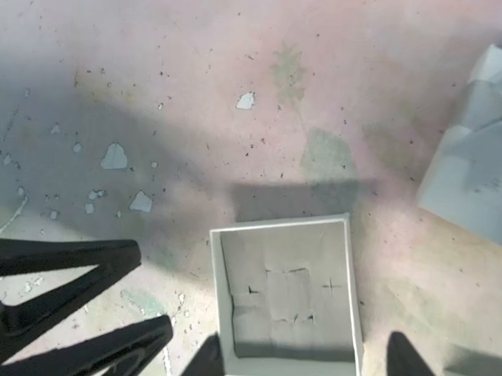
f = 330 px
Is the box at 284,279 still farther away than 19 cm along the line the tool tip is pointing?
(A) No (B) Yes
A
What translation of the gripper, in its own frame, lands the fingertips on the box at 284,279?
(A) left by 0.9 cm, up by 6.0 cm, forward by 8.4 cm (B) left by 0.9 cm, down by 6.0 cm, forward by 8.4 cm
B
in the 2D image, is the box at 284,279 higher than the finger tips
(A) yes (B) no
A
